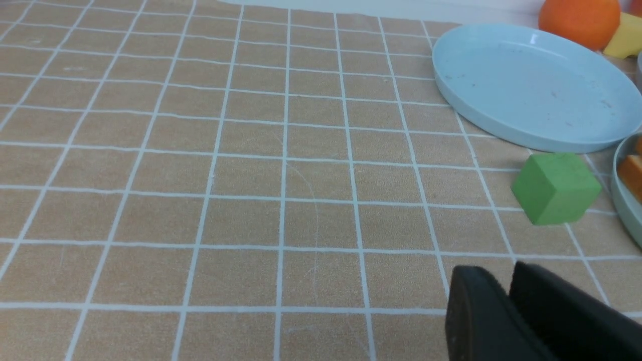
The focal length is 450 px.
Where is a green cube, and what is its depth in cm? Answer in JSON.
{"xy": [554, 188], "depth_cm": 27.7}
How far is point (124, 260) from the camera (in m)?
0.240
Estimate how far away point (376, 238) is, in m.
0.272
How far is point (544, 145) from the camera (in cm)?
34.7
